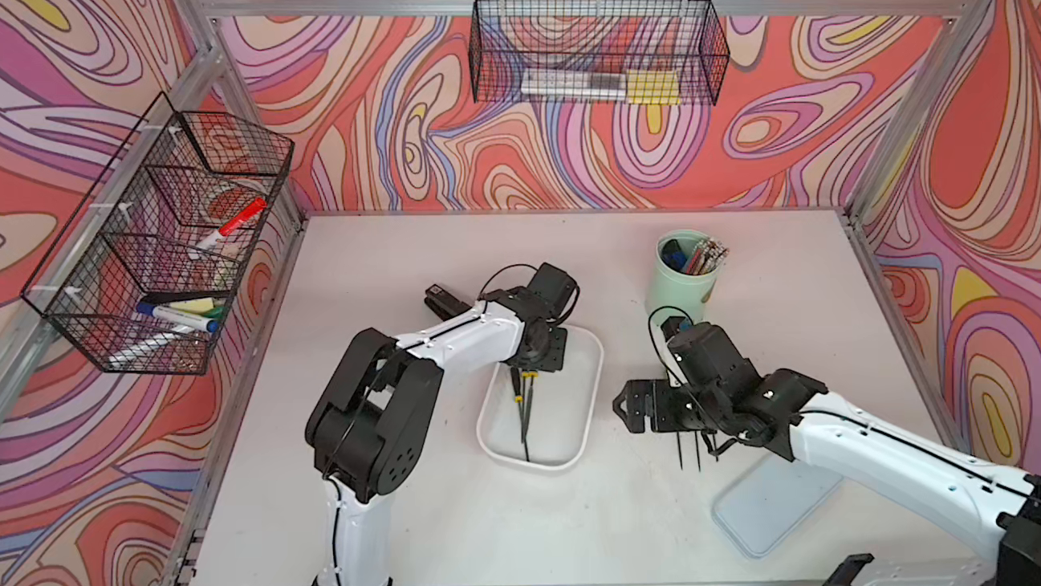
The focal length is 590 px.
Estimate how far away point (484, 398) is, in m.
0.89
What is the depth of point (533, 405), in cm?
95.0
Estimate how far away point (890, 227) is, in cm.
116.4
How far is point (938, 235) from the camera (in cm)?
101.5
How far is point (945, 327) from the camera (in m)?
1.00
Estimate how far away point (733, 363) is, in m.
0.65
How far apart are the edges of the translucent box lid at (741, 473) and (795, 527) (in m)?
0.10
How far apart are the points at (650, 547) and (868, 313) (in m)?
0.59
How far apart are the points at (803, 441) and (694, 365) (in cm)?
14.0
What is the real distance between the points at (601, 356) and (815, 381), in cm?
39.2
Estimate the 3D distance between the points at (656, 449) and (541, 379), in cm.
21.5
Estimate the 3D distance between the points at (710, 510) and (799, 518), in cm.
11.9
